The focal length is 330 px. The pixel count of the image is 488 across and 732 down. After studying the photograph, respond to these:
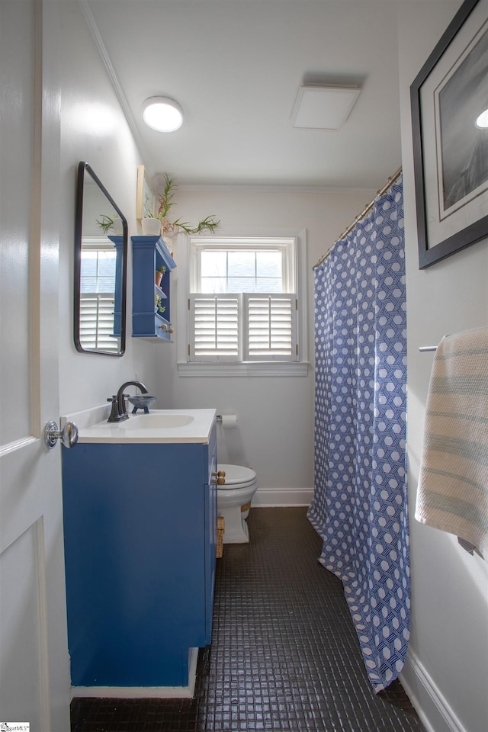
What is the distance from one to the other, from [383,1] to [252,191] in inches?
54.4

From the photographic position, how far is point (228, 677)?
1.20 metres

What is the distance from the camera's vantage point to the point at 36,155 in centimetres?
69

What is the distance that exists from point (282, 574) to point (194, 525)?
96cm

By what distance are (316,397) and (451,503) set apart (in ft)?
5.77

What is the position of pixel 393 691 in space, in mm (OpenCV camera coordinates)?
(523, 1143, 1146)

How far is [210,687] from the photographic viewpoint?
116cm

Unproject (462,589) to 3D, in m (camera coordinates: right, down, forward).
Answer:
(0.58, 0.59, 0.87)

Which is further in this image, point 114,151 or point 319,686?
point 114,151

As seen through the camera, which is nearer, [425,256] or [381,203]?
[425,256]

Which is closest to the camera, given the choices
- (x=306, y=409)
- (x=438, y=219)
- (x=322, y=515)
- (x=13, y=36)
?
(x=13, y=36)

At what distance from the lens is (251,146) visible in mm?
2111

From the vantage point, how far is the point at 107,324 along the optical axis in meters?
1.52

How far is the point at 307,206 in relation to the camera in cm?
264

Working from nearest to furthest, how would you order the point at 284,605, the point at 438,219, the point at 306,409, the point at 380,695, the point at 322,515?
1. the point at 438,219
2. the point at 380,695
3. the point at 284,605
4. the point at 322,515
5. the point at 306,409

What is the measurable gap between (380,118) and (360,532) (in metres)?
2.26

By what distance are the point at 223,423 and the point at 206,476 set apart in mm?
1372

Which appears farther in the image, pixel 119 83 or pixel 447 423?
pixel 119 83

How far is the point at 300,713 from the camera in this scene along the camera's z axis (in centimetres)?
107

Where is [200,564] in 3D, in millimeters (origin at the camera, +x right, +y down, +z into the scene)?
(-145, 667, 1098)

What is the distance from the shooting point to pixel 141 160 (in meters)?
2.13

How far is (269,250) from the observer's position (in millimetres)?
2703

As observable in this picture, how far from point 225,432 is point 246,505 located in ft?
1.93
